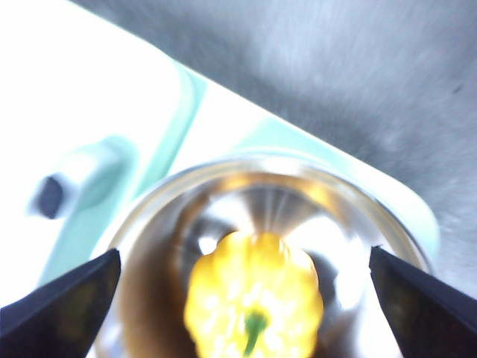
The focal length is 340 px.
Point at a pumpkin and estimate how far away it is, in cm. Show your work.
Pixel: (254, 297)
Edge pixels: (187, 294), (320, 294)
Size in pixels = 320 - 187 = 133 px
Physical size: about 7.2 cm
Distance from the camera = focal length * physical size / size in pixels = 340 * 7.2 / 133 = 18.4 cm
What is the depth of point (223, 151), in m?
0.216
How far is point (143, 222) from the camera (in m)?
0.155
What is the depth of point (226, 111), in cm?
21.8
